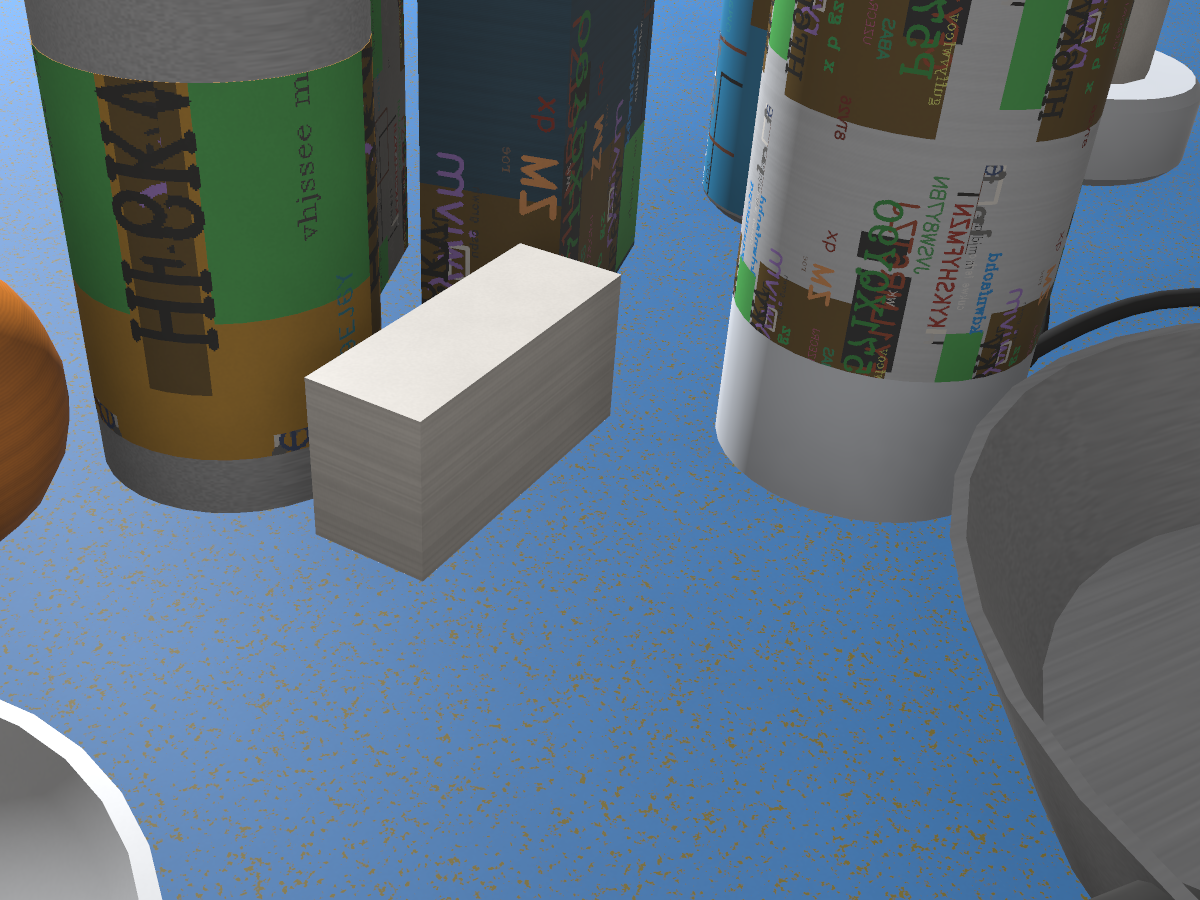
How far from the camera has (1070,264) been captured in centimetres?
45.3

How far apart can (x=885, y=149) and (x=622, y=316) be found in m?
0.142

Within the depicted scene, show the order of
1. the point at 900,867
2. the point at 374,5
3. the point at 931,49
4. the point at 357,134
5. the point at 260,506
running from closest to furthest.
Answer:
the point at 900,867
the point at 931,49
the point at 357,134
the point at 260,506
the point at 374,5

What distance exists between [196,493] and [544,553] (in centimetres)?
8.2

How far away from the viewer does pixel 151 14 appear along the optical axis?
241 mm

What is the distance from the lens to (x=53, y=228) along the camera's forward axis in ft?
1.395

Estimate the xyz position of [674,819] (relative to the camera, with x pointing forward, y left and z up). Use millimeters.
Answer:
(237, -14, -67)

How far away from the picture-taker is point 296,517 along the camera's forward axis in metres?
0.305

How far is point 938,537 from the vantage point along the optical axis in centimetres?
31.5

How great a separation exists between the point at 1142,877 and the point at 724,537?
141 millimetres

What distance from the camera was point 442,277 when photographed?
14.02 inches

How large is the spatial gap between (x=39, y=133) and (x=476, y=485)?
29.8 centimetres

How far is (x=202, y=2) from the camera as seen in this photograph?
241mm

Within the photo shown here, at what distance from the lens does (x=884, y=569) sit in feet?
0.993

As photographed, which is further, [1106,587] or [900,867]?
[1106,587]

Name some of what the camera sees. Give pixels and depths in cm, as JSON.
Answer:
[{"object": "block", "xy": [460, 407], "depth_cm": 27.8}]

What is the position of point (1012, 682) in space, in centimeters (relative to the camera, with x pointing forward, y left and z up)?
(20.7, -6.6, -3.7)

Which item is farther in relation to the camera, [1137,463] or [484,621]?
[1137,463]
